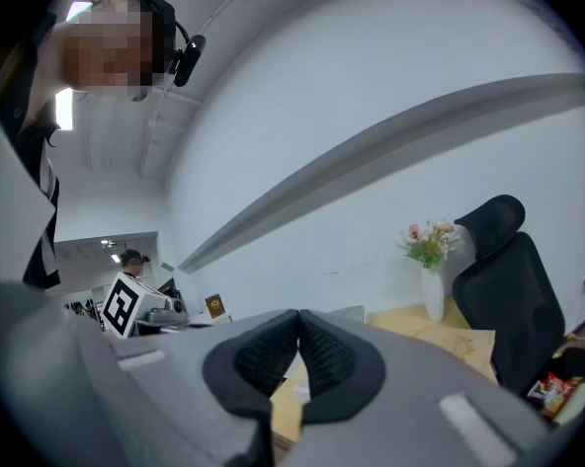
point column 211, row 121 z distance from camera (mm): 1164
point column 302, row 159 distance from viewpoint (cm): 64.1
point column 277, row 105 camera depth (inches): 27.8
